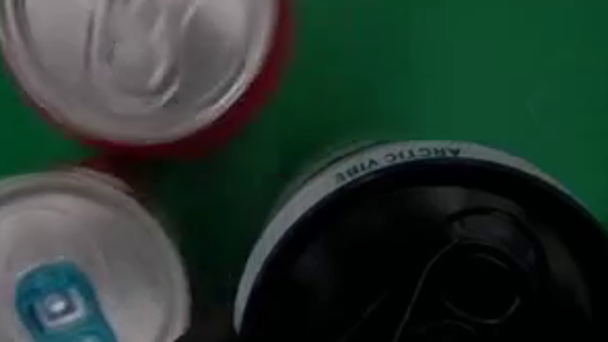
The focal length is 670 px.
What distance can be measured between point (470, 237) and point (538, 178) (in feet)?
0.04

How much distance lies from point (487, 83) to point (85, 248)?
18.9 centimetres

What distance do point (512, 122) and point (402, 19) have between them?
0.205ft

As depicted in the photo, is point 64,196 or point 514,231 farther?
point 64,196

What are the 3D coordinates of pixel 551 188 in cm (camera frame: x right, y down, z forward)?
(3.2, 0.2, 8.4)

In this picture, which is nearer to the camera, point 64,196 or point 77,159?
point 64,196

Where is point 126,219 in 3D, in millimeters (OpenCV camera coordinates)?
(-35, 10, 134)

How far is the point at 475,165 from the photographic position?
83mm

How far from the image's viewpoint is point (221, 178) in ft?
0.87

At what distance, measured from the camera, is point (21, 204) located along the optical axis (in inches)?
5.20

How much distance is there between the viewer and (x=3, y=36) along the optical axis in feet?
0.46

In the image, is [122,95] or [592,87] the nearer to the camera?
[122,95]

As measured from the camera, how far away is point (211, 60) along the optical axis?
14.1 centimetres

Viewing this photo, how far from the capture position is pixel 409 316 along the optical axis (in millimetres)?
84

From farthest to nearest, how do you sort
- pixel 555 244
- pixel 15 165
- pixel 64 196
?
pixel 15 165
pixel 64 196
pixel 555 244

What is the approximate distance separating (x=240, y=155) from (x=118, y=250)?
13.3cm

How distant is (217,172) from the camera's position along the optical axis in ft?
0.87

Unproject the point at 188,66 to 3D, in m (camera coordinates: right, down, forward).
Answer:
(-0.023, -0.021, 0.140)

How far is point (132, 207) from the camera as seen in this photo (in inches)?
5.27

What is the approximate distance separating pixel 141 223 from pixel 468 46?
0.18 meters

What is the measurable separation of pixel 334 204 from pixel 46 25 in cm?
8.3

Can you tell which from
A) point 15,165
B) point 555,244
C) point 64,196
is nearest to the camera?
point 555,244

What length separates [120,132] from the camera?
0.14 meters
